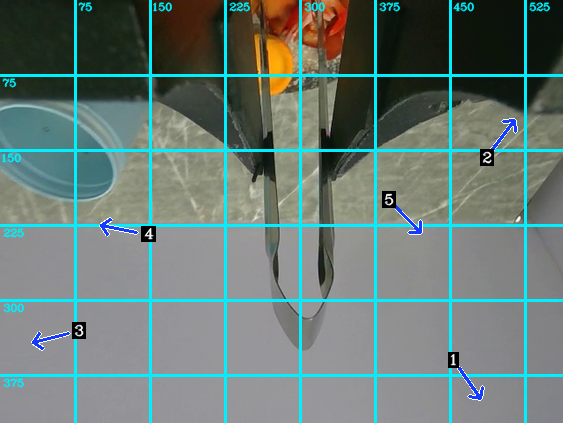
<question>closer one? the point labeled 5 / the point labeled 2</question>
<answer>point labeled 2</answer>
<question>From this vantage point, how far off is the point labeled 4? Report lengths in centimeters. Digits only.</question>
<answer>59.6</answer>
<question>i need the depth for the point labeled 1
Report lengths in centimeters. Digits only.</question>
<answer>42.4</answer>
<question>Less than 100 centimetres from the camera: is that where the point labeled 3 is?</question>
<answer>Yes</answer>
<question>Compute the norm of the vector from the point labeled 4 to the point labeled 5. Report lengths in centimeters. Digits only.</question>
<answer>55.0</answer>
